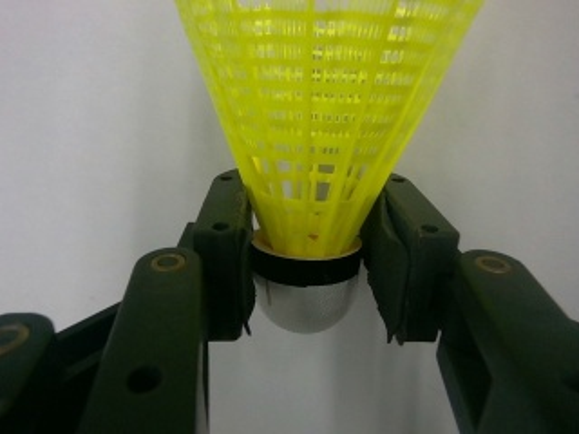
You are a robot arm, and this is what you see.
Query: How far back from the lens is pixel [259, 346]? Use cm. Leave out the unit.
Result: 13
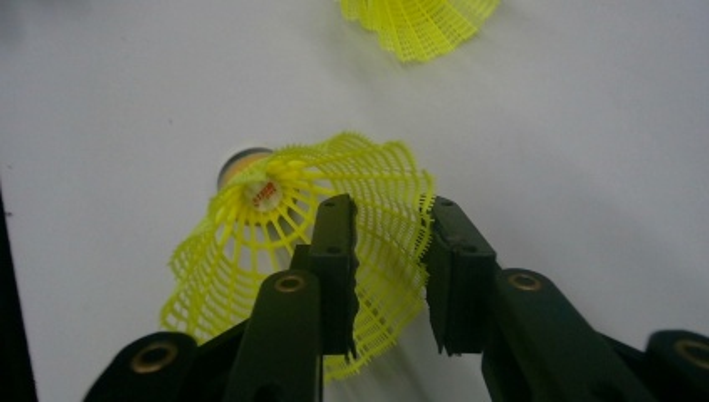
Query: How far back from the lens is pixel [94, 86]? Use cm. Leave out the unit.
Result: 18
